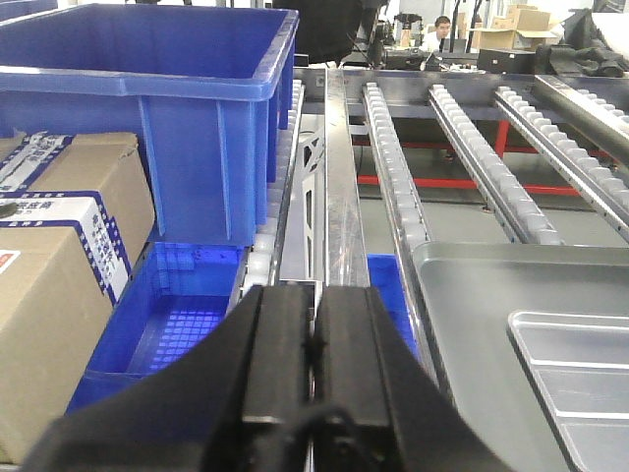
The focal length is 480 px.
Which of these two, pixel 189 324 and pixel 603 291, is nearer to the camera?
pixel 603 291

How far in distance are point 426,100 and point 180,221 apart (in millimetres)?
818

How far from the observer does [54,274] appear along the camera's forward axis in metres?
0.28

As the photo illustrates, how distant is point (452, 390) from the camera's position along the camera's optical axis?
0.33 metres

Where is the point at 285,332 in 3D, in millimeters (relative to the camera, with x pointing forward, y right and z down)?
(96, -4, 24)

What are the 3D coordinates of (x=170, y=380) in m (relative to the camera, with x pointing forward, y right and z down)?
(0.076, -0.021, 0.026)

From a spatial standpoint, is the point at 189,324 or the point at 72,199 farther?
the point at 189,324

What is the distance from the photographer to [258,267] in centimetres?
45.6

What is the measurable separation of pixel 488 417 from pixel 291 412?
0.29 m

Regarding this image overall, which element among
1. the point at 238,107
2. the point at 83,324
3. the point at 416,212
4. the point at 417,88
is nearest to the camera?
the point at 83,324

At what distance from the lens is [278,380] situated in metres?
0.08

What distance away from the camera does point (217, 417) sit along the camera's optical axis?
0.07 metres

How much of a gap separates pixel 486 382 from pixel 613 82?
39.34 inches

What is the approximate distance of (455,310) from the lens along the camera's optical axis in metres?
0.41

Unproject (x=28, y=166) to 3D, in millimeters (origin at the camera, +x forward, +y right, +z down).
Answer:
(376, -211, -37)

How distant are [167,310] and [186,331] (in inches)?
4.17

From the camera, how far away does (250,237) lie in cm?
47.5

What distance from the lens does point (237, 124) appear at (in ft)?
1.34

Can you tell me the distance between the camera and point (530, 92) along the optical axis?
43.70 inches

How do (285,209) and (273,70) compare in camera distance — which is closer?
(273,70)

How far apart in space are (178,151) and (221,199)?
58mm

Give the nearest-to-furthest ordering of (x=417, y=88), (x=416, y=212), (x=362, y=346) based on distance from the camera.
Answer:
(x=362, y=346)
(x=416, y=212)
(x=417, y=88)

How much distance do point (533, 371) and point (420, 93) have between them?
87.7 cm
